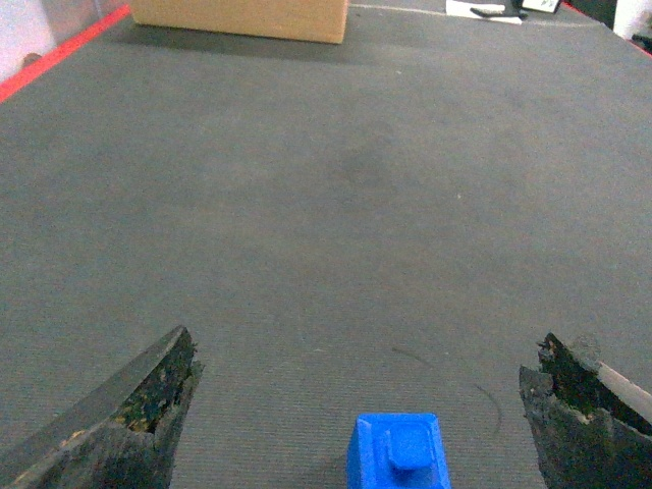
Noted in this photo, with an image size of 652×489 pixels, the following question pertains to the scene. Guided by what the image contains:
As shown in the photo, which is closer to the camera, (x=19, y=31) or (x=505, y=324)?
(x=505, y=324)

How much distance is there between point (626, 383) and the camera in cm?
7.9

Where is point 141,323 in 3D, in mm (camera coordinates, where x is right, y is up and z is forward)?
(-161, -57, 340)

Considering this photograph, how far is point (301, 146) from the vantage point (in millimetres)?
570

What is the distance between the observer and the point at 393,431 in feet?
0.67

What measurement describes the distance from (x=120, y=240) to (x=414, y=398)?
31.5 cm

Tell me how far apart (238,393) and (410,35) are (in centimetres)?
96.4

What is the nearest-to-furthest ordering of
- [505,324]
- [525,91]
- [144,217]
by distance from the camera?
[505,324], [144,217], [525,91]

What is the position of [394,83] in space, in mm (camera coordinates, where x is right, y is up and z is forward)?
(110, 321, 763)

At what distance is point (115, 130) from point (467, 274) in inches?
19.67

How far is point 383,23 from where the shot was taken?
1.03 metres

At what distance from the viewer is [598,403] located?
7.9cm

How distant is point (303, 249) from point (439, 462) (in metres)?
0.25

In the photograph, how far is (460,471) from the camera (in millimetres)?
275

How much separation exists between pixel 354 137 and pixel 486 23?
0.78m

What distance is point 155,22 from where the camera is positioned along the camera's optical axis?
0.87 meters

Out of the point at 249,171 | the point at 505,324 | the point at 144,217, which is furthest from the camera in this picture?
the point at 249,171

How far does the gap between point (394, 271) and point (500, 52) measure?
799mm

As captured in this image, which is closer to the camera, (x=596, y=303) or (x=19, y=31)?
(x=596, y=303)

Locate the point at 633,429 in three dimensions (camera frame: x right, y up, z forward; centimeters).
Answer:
(5.1, -3.0, 7.1)

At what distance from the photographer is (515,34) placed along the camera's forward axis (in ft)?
3.48

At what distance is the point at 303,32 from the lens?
0.87m
